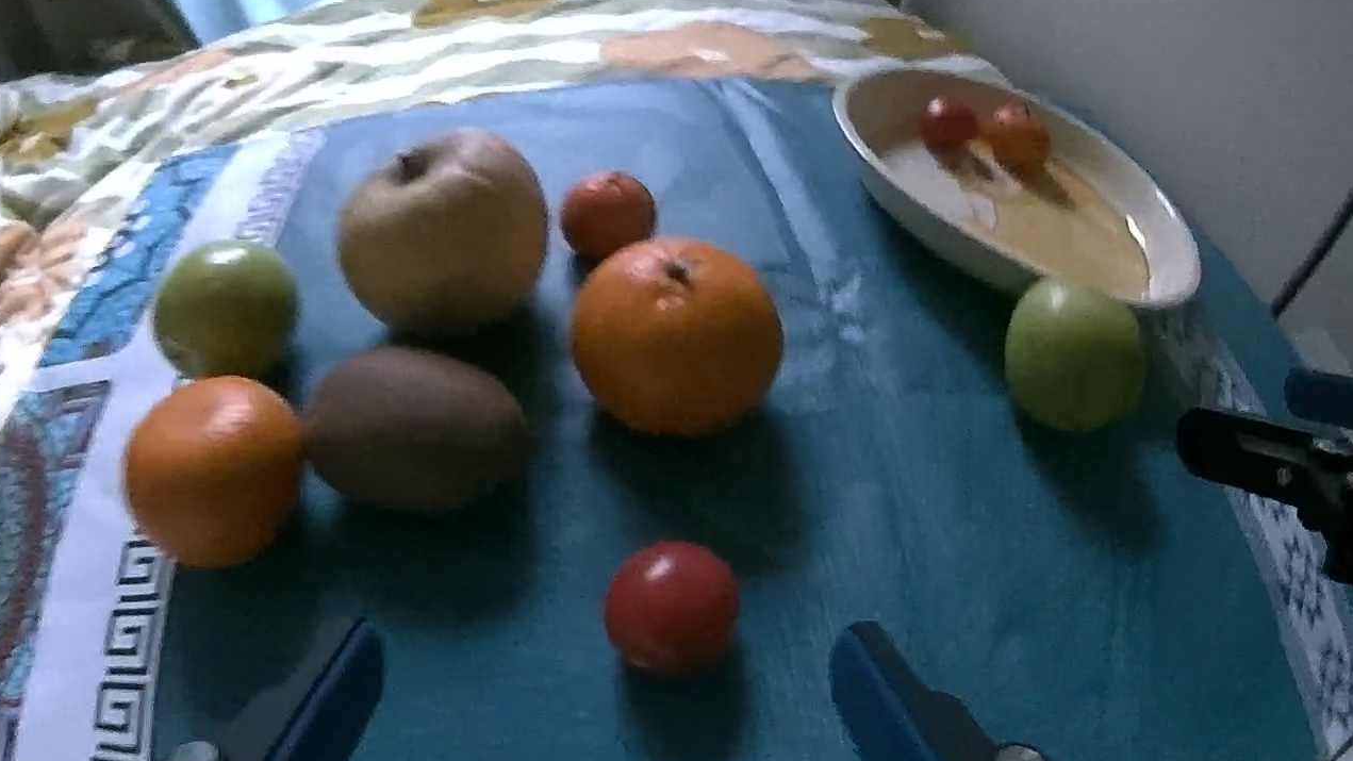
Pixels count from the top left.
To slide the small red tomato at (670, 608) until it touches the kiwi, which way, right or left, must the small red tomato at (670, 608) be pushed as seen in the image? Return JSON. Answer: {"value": "left"}
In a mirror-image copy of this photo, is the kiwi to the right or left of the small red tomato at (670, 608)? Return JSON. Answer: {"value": "right"}
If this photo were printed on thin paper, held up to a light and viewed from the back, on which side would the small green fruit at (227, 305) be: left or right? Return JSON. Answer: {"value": "right"}
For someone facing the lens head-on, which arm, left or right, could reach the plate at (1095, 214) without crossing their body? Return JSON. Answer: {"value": "left"}
